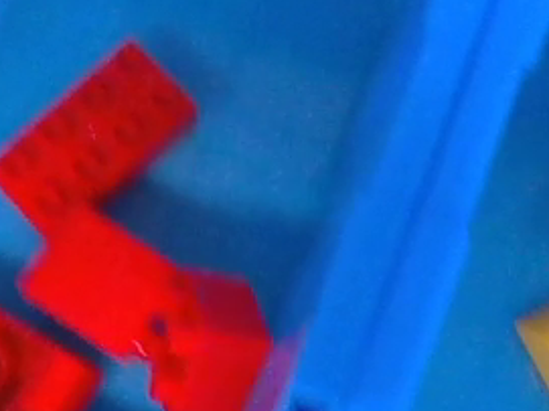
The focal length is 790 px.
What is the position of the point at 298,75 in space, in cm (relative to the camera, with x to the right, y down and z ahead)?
(0.7, -4.3, 27.7)

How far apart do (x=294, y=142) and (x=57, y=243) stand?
8.9 cm

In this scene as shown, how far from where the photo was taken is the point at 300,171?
269 millimetres

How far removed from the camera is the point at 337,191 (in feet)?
0.76

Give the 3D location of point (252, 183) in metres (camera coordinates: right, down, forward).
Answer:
(-0.008, -0.007, 0.267)

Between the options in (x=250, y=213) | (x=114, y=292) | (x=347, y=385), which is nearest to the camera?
(x=347, y=385)

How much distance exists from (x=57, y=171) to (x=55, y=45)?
0.06m

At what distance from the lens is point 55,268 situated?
226mm

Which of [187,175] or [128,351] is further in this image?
[187,175]

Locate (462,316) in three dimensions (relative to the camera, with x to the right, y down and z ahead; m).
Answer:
(0.060, 0.037, 0.264)

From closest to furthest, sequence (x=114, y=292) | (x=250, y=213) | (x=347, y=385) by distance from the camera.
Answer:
1. (x=347, y=385)
2. (x=114, y=292)
3. (x=250, y=213)

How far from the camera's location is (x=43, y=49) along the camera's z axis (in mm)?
272

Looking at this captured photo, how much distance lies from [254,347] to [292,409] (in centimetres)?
5.7

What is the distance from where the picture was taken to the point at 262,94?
0.28 meters

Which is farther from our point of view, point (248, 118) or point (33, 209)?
point (248, 118)

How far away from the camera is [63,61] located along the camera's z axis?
0.27 m

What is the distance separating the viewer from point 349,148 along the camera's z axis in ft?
0.82

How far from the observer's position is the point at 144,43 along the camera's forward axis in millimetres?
276

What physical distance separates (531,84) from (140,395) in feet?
0.55

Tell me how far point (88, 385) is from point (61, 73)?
0.11 m

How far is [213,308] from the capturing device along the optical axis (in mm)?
213

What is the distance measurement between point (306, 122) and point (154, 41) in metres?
0.06

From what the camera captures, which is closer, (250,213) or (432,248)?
(432,248)
